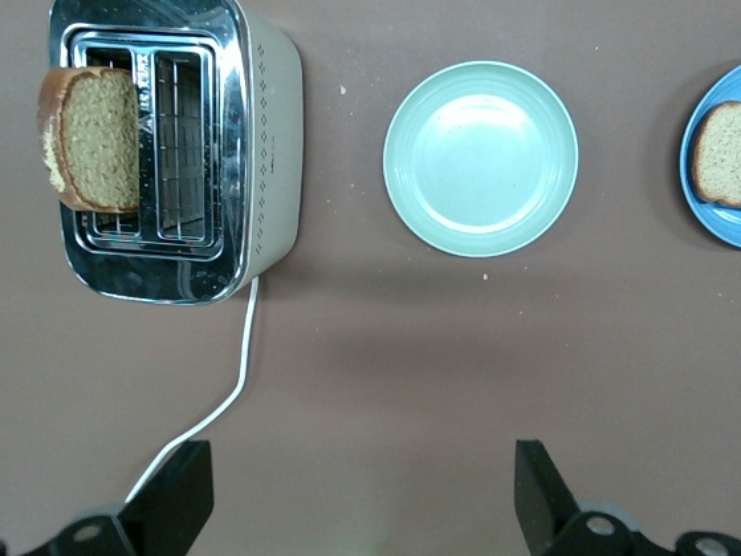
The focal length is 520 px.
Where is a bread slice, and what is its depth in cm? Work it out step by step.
Position in the image: (85, 104)
Opposite edges: (86, 68), (89, 210)
Span in the image = √((89 − 86)² + (210 − 68)²) = 142 px
Actual span ≈ 9.9 cm
Depth = focal length × actual span ÷ span in the image = 520 × 9.9 ÷ 142 = 36.3 cm
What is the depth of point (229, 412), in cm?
62.6
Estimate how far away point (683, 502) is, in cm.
61.4
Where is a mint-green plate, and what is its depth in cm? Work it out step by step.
Position in the image: (480, 163)
Opposite edges: (480, 61), (480, 256)
Span in the image = 256 − 61 = 195 px
Actual span ≈ 19.8 cm
Depth = focal length × actual span ÷ span in the image = 520 × 19.8 ÷ 195 = 52.8 cm
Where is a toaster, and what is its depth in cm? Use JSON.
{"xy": [215, 72], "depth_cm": 37.1}
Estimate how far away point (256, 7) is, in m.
0.530
